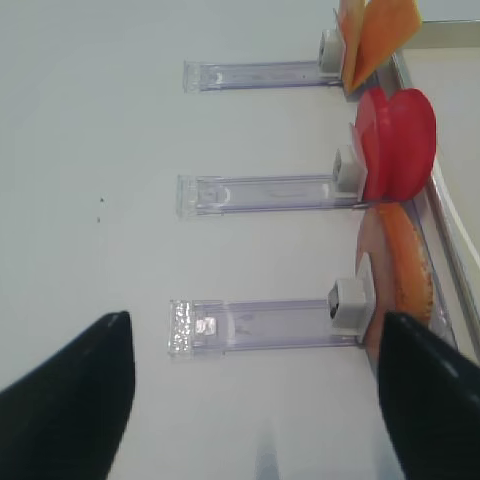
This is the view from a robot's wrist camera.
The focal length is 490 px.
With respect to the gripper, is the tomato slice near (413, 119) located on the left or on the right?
right
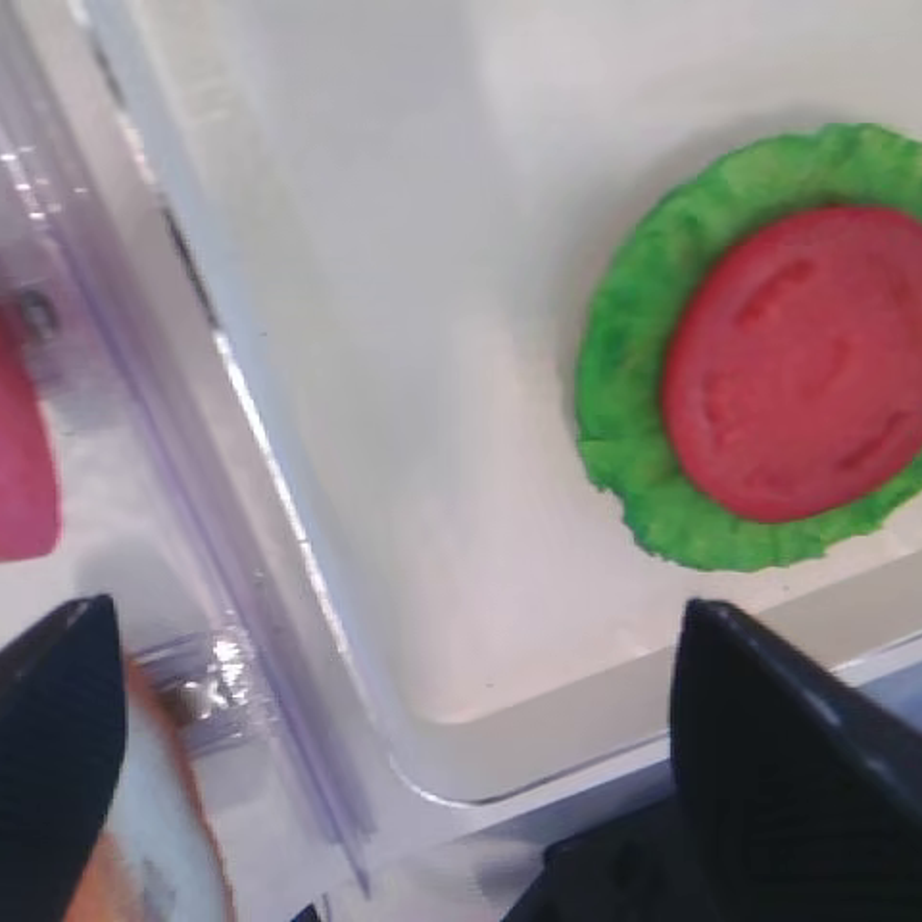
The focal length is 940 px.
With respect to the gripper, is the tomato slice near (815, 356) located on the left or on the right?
right
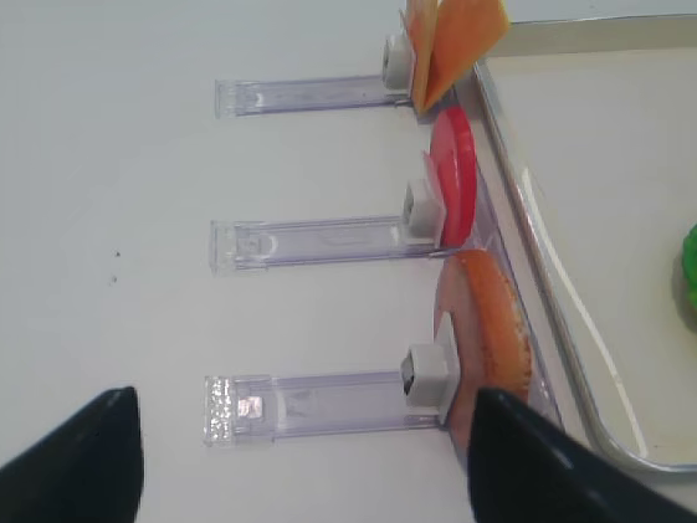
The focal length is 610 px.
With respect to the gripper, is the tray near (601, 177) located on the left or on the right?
right
